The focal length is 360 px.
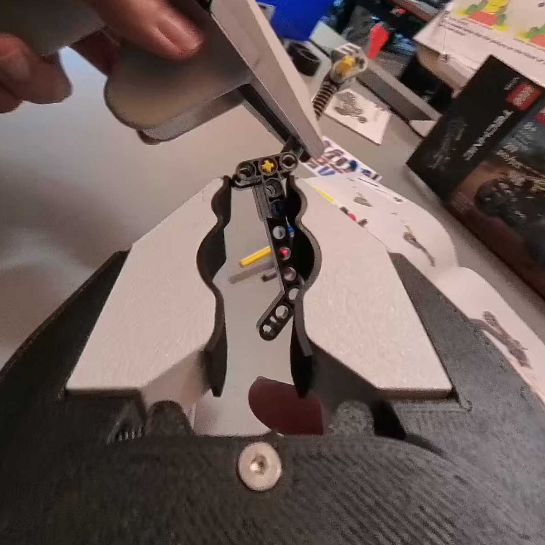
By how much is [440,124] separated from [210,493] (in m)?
0.432

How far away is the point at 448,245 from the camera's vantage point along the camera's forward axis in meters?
0.324

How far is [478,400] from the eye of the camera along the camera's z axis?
6.8cm

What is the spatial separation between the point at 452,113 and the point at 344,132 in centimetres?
11.8

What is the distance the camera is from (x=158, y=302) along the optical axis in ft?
0.264

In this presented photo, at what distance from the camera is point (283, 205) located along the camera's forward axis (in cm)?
13.3

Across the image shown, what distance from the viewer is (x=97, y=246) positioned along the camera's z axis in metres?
0.194

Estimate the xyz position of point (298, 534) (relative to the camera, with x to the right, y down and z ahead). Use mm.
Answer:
(3, 30, 50)

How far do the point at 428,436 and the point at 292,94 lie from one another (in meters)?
0.104

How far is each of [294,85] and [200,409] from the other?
0.139 metres

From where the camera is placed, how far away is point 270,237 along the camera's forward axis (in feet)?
0.440

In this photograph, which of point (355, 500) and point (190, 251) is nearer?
point (355, 500)

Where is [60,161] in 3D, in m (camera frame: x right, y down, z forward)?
(-0.135, -0.072, 0.216)

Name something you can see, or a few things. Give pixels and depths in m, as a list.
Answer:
- black liftarm (277, 248): 0.133 m

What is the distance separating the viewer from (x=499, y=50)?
0.424 metres

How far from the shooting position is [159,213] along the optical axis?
0.226m
